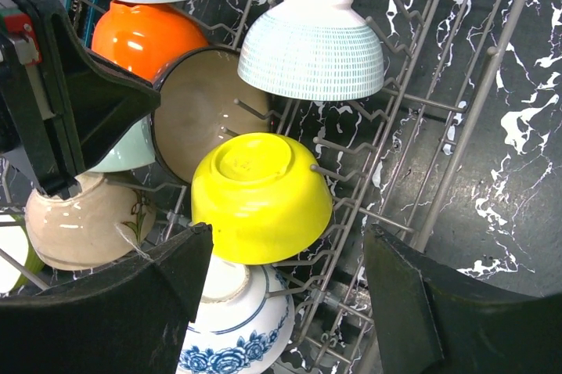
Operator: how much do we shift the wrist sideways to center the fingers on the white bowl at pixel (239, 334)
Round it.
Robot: It comes to 0.04 m to the left.
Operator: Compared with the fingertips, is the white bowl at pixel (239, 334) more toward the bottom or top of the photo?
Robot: The white bowl at pixel (239, 334) is closer to the bottom edge than the fingertips.
